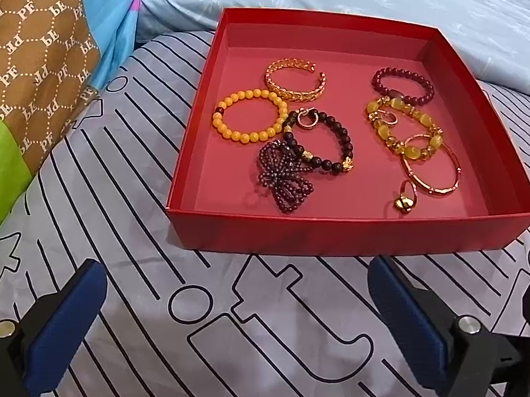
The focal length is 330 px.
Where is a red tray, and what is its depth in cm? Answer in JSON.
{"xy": [247, 225], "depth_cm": 16.4}
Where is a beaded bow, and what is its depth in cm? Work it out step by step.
Pixel: (282, 171)
Edges: (266, 187), (302, 161)
Size in the image = sqrt((302 - 266)^2 + (187 - 161)^2) = 44 px
True size ≈ 3.3 cm
Depth = focal length * true size / size in the image = 330 * 3.3 / 44 = 24.8 cm
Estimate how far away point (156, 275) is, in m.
0.190
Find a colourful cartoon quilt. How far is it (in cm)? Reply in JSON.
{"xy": [32, 7], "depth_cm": 22.9}
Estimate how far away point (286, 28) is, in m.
0.318
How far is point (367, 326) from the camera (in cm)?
16.2
